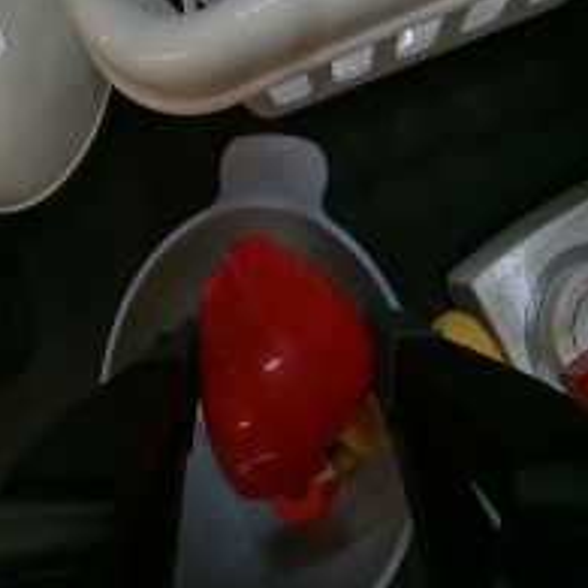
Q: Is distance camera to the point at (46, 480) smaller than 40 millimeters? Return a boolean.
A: False
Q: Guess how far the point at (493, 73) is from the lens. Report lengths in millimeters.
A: ~190 millimeters
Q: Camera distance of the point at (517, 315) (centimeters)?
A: ~17 centimeters
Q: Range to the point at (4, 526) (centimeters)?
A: ~7 centimeters
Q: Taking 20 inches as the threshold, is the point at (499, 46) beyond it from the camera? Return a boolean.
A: False
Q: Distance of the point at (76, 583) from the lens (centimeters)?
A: ~7 centimeters
